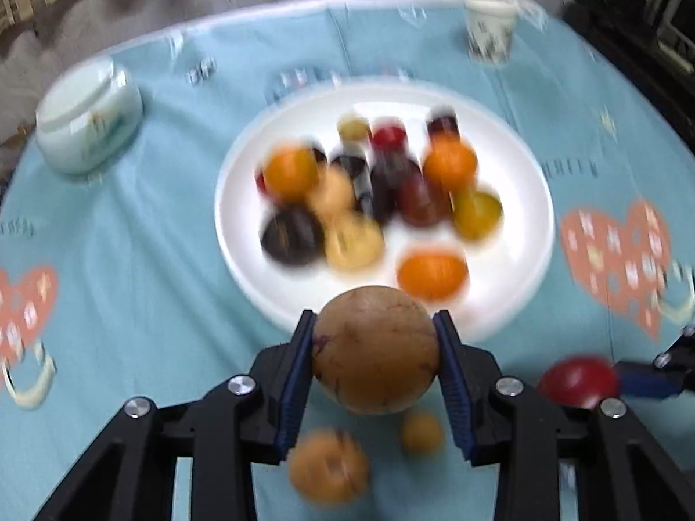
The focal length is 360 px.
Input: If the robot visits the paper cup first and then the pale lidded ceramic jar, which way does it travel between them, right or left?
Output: left
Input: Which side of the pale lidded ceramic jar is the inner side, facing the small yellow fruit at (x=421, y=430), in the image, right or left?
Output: right
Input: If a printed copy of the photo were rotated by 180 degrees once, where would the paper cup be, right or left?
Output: left
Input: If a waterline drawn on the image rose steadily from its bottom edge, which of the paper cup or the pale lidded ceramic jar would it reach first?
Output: the pale lidded ceramic jar
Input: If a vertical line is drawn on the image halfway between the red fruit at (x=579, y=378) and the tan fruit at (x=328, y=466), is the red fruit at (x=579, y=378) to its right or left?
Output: right
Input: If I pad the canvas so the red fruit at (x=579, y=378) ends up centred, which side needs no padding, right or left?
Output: left
